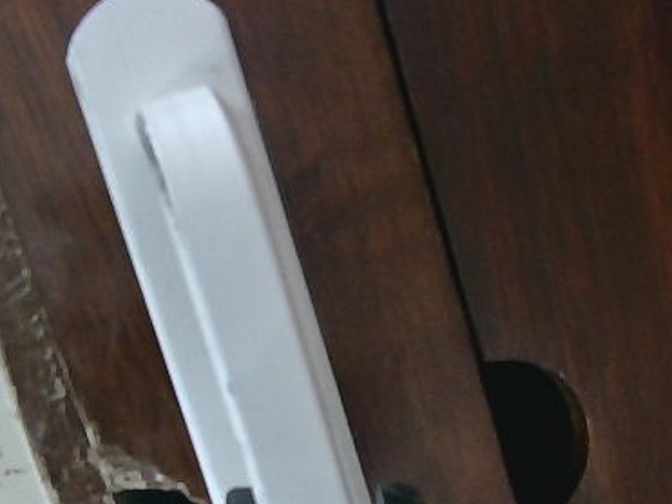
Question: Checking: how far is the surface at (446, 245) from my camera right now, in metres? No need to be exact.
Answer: 0.18 m

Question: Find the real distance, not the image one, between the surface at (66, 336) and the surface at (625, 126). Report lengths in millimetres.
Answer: 124 mm

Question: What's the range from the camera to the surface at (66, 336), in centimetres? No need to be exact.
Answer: 16 cm

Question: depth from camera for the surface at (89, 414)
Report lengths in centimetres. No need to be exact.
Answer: 16 cm

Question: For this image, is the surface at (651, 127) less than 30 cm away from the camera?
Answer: Yes

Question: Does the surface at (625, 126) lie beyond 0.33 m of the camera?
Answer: No

